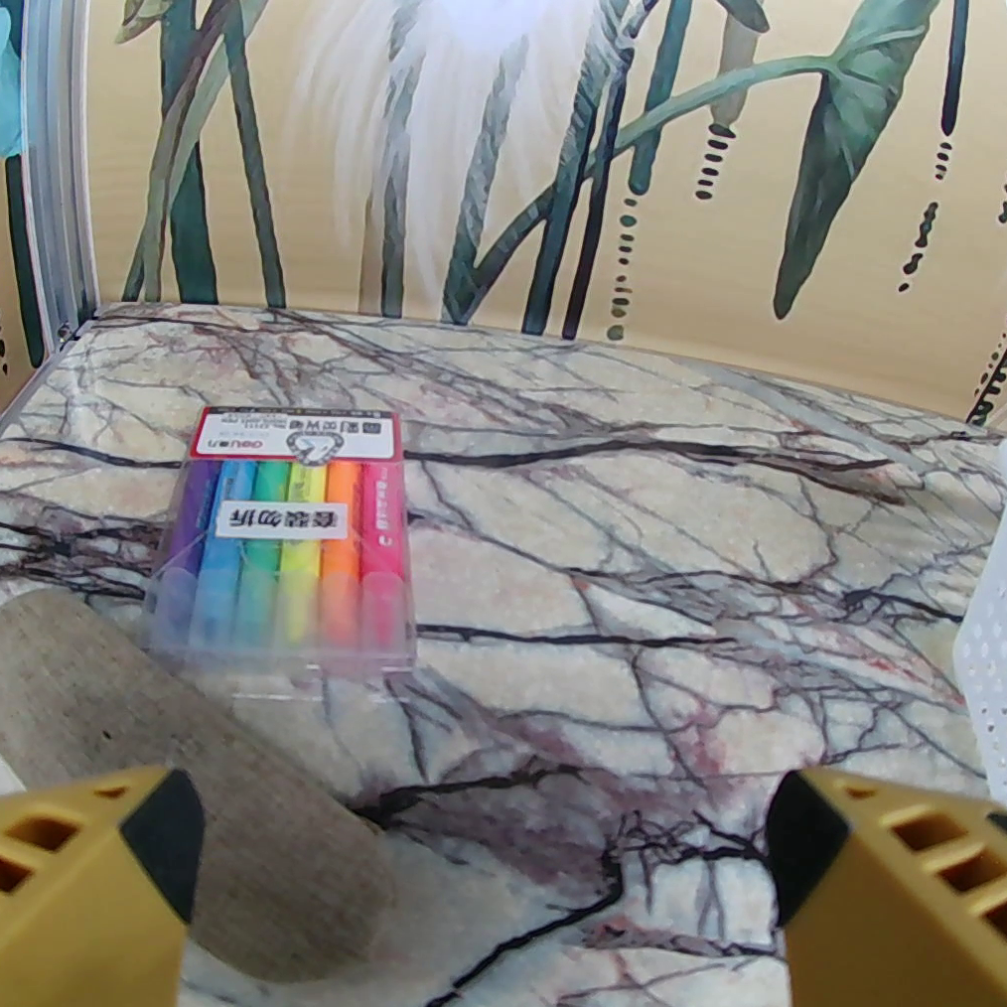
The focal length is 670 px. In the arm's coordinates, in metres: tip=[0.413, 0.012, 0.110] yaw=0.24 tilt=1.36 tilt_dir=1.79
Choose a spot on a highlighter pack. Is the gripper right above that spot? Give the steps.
Highlighter pack: pixel (282, 559)
Where the gripper would land: (419, 926)
Offset right in the picture ≈ -0.053 m
Offset up in the picture ≈ 0.121 m
Picture right, in the arm's axes = (cos(yaw), sin(yaw)) = (cos(0.24), sin(0.24)) = (0.971, 0.238)
Picture up, in the arm's axes = (-sin(yaw), cos(yaw)) = (-0.238, 0.971)
Move = offset right × picture right + offset up × picture up = -0.053 × (0.971, 0.238) + 0.121 × (-0.238, 0.971) = (-0.080, 0.105) m
New position = tip + move = (0.413, 0.012) + (-0.080, 0.105) = (0.333, 0.117) m
Length of the move = √((-0.080)² + 0.105²) = 0.132 m
Lined up (within 0.02 m)? 0.132 ≥ 0.02, so no
